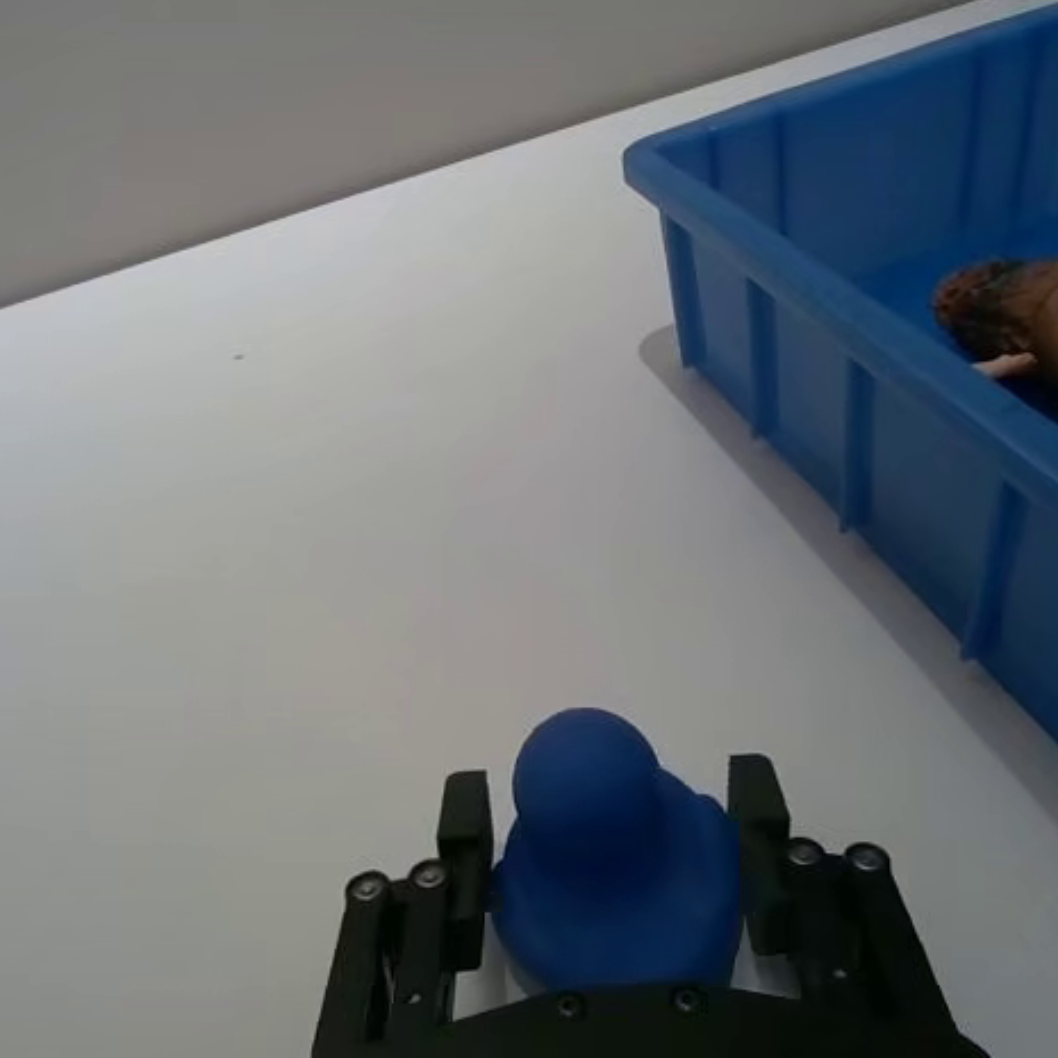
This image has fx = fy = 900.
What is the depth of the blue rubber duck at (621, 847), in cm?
15.8
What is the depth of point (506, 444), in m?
0.28
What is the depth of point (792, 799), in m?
0.18
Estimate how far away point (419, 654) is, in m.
0.22
